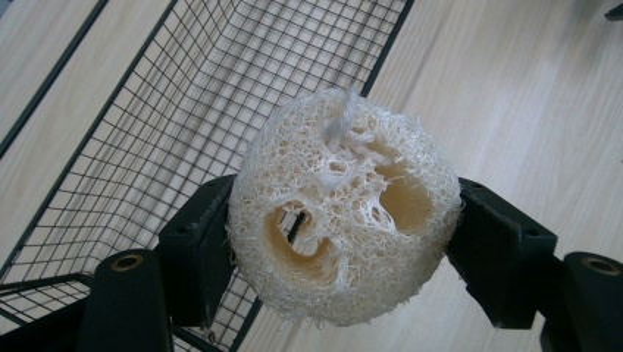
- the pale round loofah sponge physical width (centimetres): 5
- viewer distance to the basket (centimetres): 29
